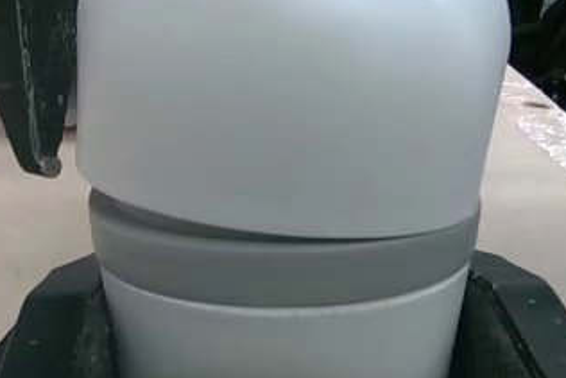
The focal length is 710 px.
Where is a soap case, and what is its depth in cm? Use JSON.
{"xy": [289, 153], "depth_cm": 6.3}
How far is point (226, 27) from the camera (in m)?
0.062
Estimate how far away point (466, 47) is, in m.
0.066
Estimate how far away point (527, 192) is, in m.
0.264
